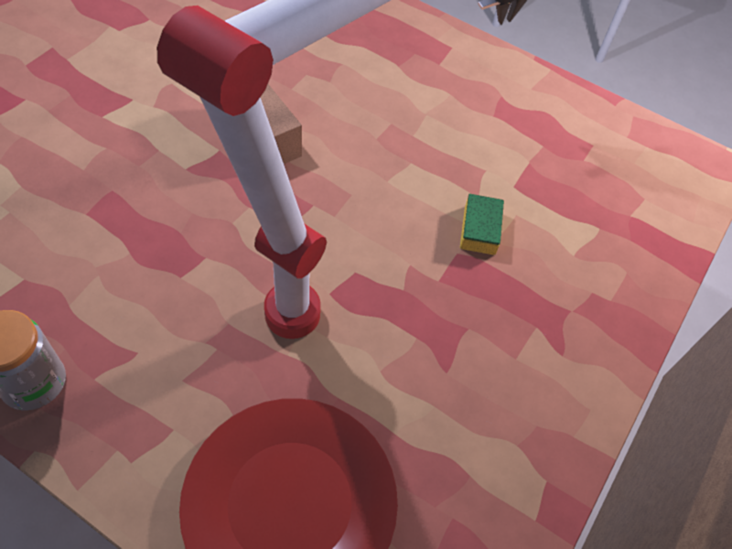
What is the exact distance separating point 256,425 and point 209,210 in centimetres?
36.6

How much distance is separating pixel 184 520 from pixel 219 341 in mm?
246

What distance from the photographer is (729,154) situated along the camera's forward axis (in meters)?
1.263

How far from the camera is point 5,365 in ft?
2.690

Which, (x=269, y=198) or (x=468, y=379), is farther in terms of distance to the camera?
(x=468, y=379)

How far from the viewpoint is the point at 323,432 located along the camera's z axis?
3.029 ft

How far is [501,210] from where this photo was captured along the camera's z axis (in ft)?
3.652

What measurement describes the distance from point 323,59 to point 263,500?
0.804 m

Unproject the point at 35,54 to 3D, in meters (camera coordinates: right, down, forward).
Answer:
(-0.586, -0.390, 1.271)

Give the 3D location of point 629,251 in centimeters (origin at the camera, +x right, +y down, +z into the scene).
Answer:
(41.6, -3.7, 113.1)

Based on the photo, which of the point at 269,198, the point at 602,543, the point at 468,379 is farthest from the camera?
the point at 602,543

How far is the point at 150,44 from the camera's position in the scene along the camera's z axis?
51.44 inches

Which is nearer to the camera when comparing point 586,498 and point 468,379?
point 586,498

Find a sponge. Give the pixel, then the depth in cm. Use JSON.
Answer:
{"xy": [482, 224], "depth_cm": 109.6}

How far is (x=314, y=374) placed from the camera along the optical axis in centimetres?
97.7

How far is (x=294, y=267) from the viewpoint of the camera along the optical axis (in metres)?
0.847

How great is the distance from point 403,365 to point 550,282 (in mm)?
271

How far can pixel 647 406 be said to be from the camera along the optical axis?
1.785 metres
